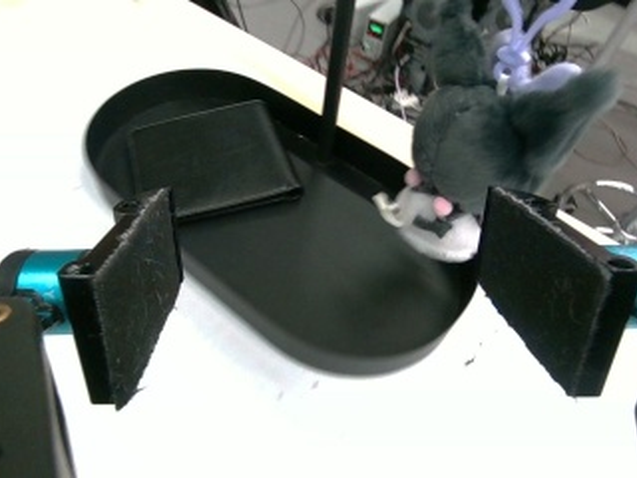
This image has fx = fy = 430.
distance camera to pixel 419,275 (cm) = 28.9
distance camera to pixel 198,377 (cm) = 23.3
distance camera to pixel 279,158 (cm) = 31.5
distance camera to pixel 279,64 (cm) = 42.5
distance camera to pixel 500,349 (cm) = 26.5
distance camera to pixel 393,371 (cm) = 23.9
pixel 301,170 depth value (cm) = 33.5
